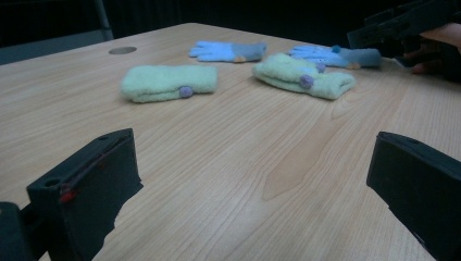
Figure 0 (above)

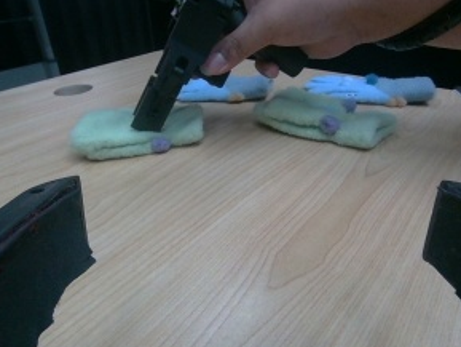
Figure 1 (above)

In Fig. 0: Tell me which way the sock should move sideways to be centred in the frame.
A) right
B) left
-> A)
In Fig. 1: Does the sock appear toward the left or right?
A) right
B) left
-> B)
